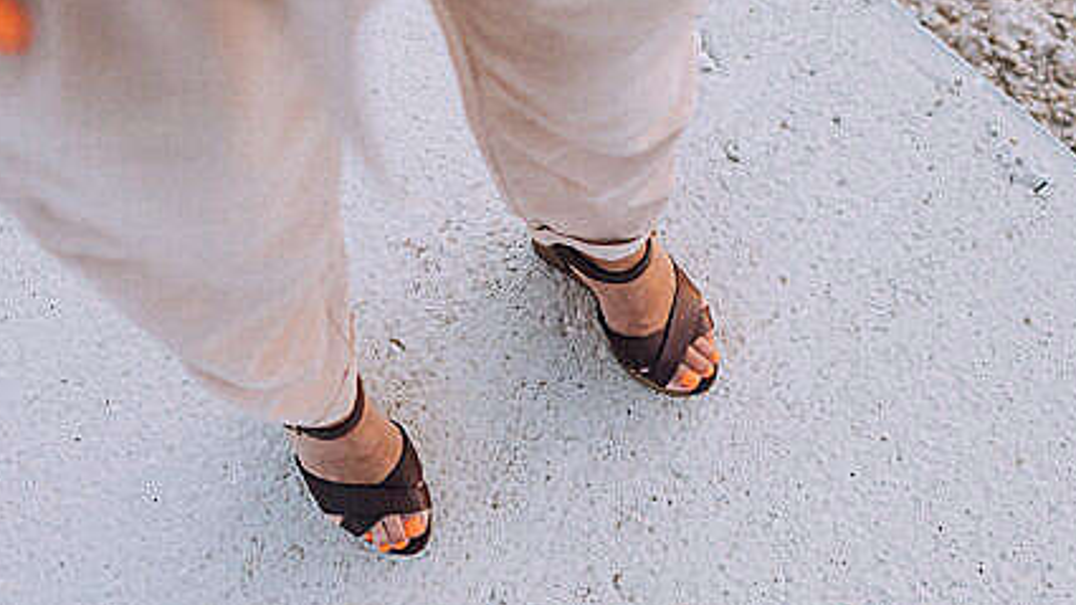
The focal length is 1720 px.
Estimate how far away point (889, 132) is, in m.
1.460
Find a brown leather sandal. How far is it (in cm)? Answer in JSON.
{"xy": [641, 343], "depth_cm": 133.0}
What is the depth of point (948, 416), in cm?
139.1
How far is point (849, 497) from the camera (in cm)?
137.2
